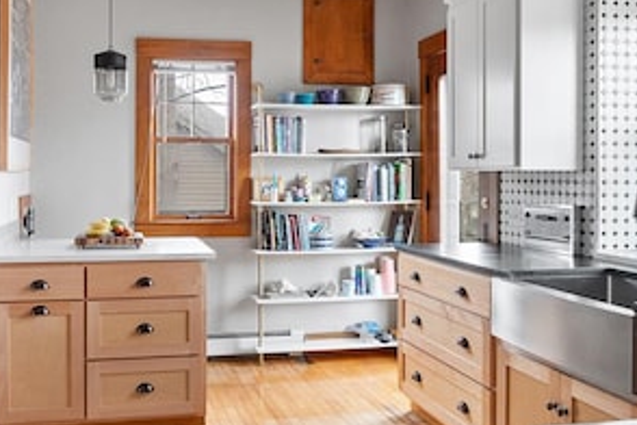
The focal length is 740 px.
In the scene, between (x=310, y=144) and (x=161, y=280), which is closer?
(x=161, y=280)

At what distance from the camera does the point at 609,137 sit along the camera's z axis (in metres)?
3.39

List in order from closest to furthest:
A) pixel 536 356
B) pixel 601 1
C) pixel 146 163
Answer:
pixel 536 356 < pixel 601 1 < pixel 146 163

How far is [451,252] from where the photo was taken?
143 inches

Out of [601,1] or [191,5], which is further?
[191,5]

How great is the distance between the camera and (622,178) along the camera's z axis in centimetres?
341

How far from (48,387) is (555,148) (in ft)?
8.31

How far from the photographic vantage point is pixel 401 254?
3.93 metres

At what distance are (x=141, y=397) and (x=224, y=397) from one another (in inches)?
31.0

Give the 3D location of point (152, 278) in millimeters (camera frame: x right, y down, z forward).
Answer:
(-780, 307, 3441)

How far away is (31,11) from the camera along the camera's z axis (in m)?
4.44

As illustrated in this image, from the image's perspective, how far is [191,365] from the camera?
3.51 meters

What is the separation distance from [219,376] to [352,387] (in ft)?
2.70

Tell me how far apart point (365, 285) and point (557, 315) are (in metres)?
2.58

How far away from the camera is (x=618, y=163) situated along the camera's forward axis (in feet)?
11.1

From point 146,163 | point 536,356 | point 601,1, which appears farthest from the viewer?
point 146,163

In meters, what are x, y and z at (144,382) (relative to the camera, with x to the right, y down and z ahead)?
(-0.82, 0.79, 3.44)

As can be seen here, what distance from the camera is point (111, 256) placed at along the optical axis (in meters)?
3.38

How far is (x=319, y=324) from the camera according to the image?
521cm

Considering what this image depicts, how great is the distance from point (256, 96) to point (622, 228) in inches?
97.4

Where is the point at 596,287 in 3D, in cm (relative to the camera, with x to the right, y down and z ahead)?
(111, 29, 312)

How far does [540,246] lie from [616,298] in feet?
2.31

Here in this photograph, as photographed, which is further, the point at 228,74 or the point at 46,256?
the point at 228,74
